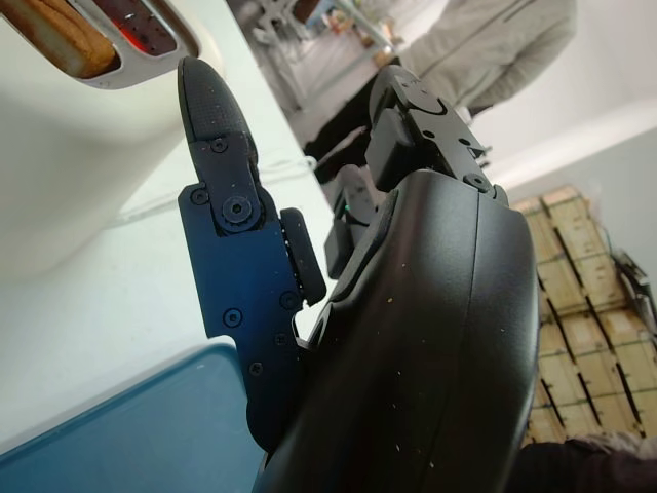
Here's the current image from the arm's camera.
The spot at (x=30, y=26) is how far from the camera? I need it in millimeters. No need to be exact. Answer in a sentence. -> Its depth is about 97mm.
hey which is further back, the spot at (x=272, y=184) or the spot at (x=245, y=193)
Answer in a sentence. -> The spot at (x=272, y=184) is the more distant one.
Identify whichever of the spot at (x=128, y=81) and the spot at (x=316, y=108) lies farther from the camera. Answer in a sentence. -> The spot at (x=316, y=108) is the more distant one.
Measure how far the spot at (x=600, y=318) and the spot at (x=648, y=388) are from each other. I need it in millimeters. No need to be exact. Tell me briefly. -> 590mm or so.
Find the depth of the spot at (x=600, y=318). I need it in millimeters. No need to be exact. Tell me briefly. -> Depth: 2393mm.
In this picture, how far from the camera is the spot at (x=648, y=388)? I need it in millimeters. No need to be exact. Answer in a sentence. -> The depth is 2208mm.
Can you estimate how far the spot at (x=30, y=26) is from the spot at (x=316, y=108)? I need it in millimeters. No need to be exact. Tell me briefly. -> Roughly 2509mm.
